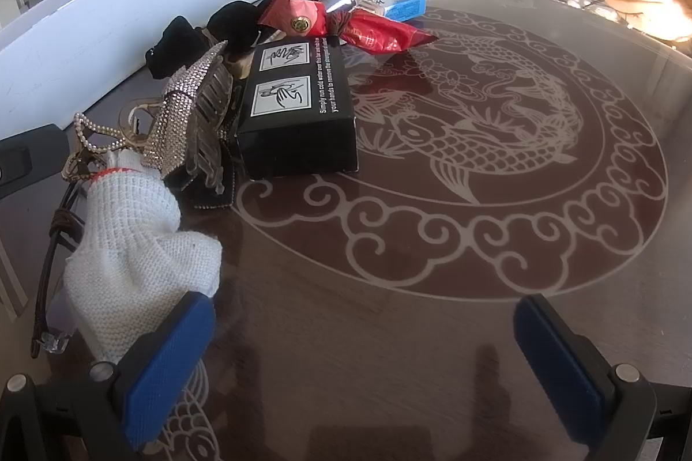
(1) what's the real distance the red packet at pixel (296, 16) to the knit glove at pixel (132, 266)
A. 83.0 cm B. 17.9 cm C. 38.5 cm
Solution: B
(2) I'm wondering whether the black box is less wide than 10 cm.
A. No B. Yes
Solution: B
